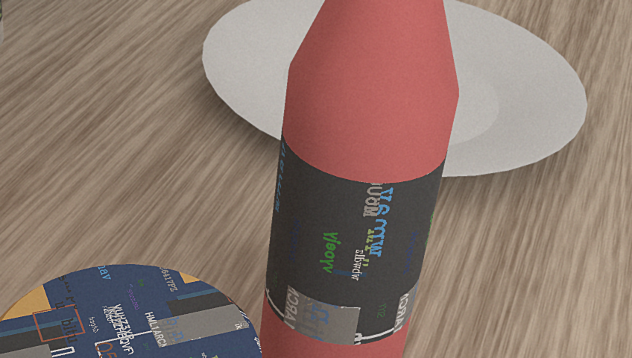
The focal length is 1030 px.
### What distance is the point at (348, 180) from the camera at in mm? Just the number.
349

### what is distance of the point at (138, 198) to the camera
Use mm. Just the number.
519

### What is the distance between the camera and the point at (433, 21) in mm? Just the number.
333

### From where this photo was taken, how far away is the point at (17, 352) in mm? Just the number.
265

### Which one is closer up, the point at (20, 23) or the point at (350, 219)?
point at (350, 219)

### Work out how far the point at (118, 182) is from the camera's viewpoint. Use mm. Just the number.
528

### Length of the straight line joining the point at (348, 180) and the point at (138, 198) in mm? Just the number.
197

